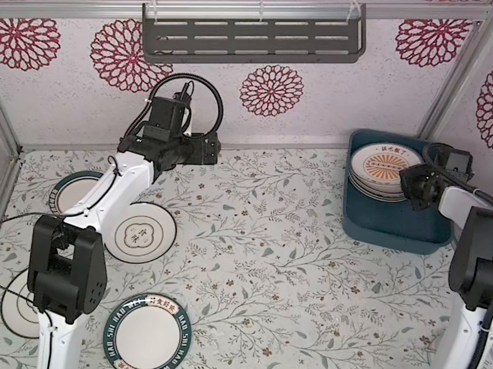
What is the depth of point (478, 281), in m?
0.59
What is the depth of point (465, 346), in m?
0.61
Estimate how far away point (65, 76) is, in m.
1.10
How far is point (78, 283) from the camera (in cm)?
56.4
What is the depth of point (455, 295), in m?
0.62
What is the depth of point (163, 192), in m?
1.15
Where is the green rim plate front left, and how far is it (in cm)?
(146, 348), 86.8 cm
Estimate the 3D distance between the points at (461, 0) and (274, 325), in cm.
83.6
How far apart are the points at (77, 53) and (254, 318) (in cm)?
75.3
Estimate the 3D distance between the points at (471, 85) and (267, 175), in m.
0.56
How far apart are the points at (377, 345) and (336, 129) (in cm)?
62.5
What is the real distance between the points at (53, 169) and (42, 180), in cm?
4.7
